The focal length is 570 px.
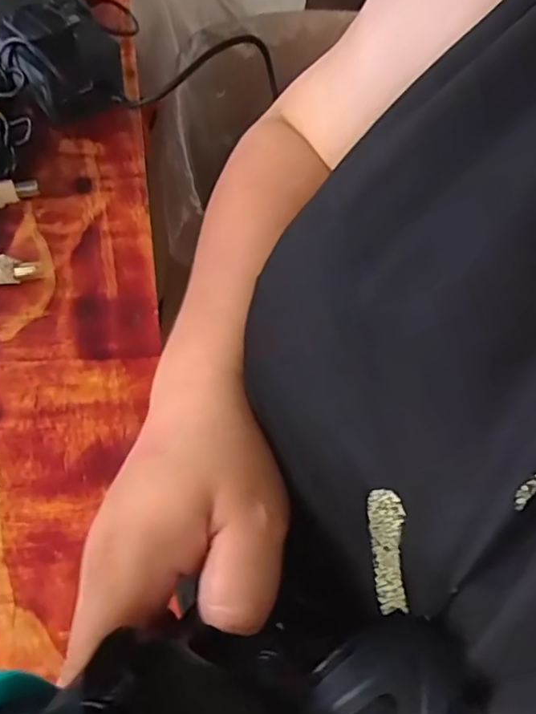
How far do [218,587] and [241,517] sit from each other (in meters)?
0.023

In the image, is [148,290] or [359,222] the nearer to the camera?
[359,222]

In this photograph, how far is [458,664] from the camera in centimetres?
14.6

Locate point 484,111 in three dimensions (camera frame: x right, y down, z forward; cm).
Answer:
(6.1, -7.0, 18.4)

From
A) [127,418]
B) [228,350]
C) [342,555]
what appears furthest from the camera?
[127,418]

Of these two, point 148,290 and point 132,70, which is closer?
point 148,290

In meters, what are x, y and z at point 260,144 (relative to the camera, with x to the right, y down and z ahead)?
(-0.006, -0.113, 0.324)

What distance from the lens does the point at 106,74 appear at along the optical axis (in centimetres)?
47.1

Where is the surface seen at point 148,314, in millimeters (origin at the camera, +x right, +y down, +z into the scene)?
(-80, -27, 371)

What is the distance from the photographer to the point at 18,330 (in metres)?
0.348

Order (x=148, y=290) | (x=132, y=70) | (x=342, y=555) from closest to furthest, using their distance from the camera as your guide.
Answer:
1. (x=342, y=555)
2. (x=148, y=290)
3. (x=132, y=70)

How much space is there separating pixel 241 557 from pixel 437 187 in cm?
12.8

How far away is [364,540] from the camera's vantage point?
0.189m

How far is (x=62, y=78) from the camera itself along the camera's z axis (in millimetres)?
439

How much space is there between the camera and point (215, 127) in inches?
36.09

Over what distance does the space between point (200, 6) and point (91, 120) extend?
63.1cm

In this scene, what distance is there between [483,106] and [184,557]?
0.163 meters

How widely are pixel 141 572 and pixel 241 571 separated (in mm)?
32

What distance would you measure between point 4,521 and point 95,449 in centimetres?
6.1

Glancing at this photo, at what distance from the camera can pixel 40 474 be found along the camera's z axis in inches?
11.70

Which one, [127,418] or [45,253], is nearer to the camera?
[127,418]

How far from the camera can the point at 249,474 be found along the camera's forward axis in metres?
0.191

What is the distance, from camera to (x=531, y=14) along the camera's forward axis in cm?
17.8
